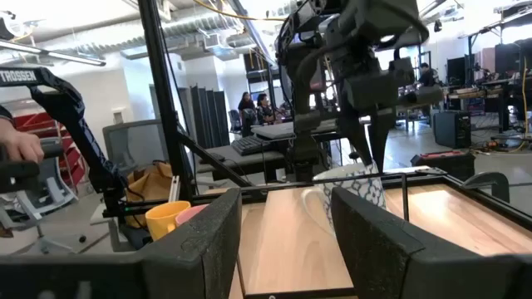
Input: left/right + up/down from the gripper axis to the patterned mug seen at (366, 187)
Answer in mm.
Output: 106 mm right; 88 mm down
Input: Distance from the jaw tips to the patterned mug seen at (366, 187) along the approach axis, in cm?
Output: about 17.2 cm
